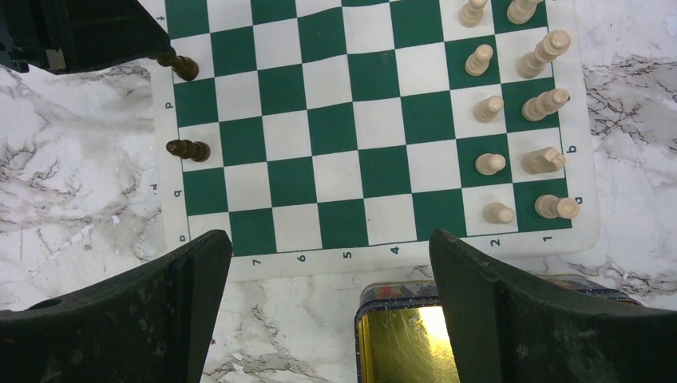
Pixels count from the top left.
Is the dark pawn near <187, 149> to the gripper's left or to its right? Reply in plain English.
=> From what I can see, left.
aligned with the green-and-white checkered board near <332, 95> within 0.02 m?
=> no
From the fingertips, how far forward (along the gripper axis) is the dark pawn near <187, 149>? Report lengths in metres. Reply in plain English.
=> Looks like 0.109 m.
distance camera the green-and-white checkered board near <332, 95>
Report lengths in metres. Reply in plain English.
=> Around 0.271 m.
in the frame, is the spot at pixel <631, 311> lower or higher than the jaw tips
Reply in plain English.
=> In the frame, the spot at pixel <631, 311> appears lower than the jaw tips.
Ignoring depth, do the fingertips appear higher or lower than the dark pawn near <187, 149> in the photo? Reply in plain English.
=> In the photo, the fingertips appear lower than the dark pawn near <187, 149>.
